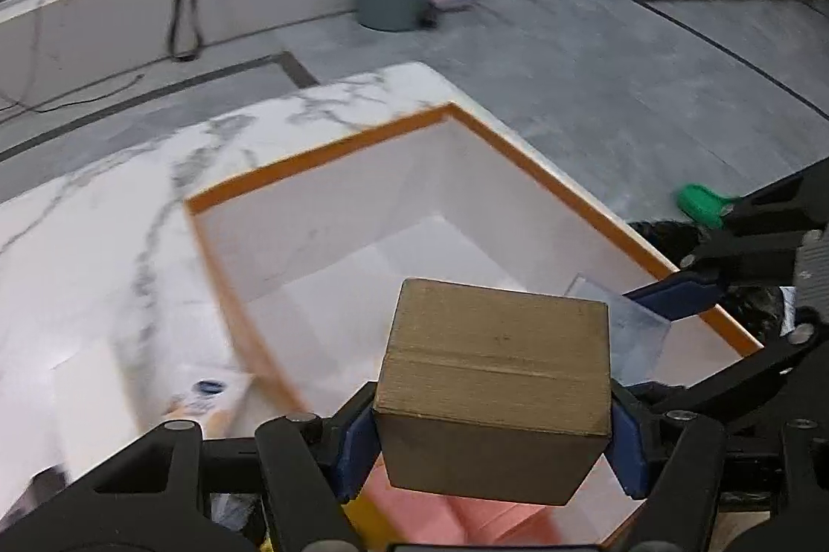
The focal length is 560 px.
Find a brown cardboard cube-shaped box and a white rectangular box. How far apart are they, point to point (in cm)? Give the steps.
Brown cardboard cube-shaped box: at (493, 390), depth ≈ 12.5 cm
White rectangular box: at (91, 397), depth ≈ 26.5 cm
Difference across the image ≈ 25.1 cm
Depth difference = 26.5 − 12.5 = 14.0 cm
Straight-line distance = √(difference across the image² + depth difference²) = √(25.1² + 14.0²) = 28.7 cm
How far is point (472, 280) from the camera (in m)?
0.43
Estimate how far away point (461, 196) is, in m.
0.44
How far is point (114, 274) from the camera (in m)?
0.38
